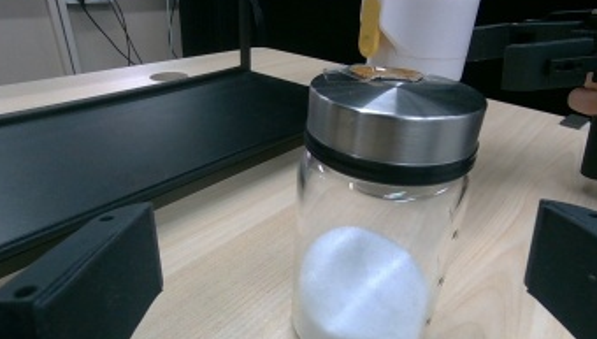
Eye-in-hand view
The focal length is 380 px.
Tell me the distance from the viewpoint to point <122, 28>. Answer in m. Approximately 1.541 m
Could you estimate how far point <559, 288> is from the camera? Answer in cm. Approximately 8.0 cm
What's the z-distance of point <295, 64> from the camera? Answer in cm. Approximately 59.2 cm
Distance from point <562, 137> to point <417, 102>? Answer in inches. Approximately 14.0 in
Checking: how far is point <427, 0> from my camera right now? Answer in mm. Approximately 192 mm
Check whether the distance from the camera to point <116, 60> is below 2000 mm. Yes
